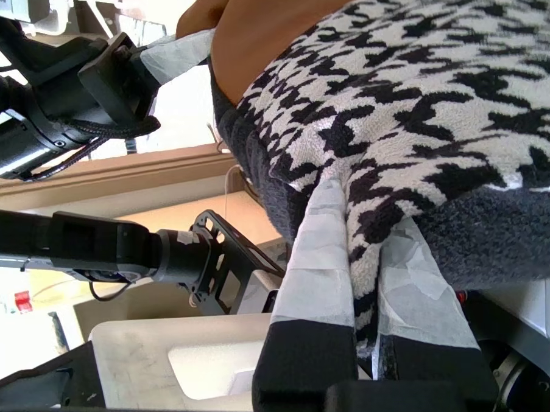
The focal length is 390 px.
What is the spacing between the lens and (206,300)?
0.76m

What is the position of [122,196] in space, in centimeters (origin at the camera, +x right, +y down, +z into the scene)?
(-61.2, -4.0, 164.7)

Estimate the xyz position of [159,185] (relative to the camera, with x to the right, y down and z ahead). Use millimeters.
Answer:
(-481, -85, 1707)

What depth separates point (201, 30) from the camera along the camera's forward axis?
1.028ft

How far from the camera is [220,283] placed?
72.7 cm

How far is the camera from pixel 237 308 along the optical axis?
676 mm

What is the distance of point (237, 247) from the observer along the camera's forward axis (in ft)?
2.35

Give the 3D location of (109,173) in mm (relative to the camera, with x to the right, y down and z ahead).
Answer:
(-641, -129, 1603)

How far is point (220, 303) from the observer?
725 millimetres

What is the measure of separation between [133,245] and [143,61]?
40.4 centimetres

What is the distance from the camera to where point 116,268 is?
0.66 meters

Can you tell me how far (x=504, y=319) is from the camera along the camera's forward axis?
0.48 meters

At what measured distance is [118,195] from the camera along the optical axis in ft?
5.37
